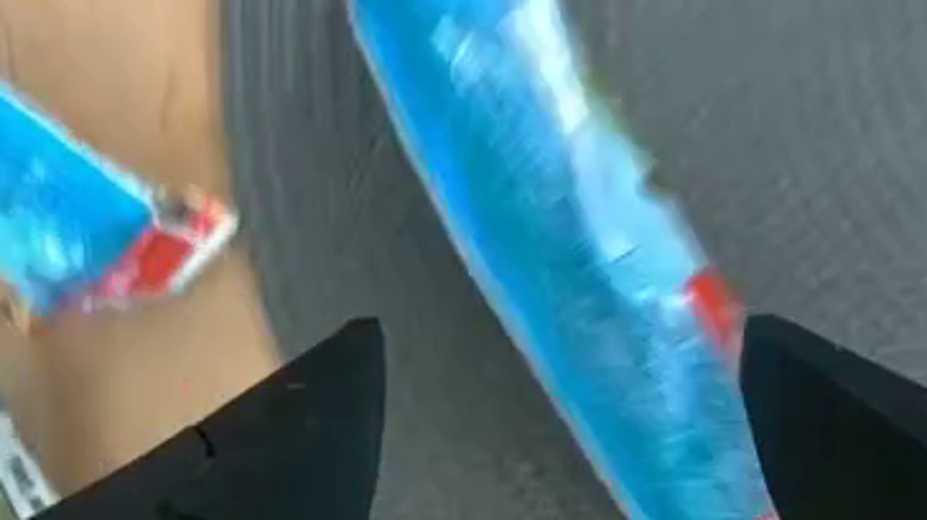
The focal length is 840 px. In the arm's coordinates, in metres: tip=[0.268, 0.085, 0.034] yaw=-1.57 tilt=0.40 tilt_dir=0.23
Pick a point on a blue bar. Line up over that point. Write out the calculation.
Blue bar: at (571, 317)
Going straight down, the gripper lands at: (585, 338)
Error right in the image ≈ -0.002 m
Error up in the image ≈ 0.003 m
Image right, in the arm's axes = (cos(yaw), sin(yaw)) = (cos(-1.57), sin(-1.57)) = (0.001, -1.000)
Image up, in the arm's axes = (-sin(yaw), cos(yaw)) = (1.000, 0.001)
Move = error right × image right + error up × image up = -0.002 × (0.001, -1.000) + 0.003 × (1.000, 0.001) = (0.003, 0.002) m
New position = tip + move = (0.268, 0.085) + (0.003, 0.002) = (0.271, 0.087) m
Length of the move = √(0.003² + 0.002²) = 0.004 m
Lined up before the move (within 0.02 m)? 0.004 < 0.02, so yes
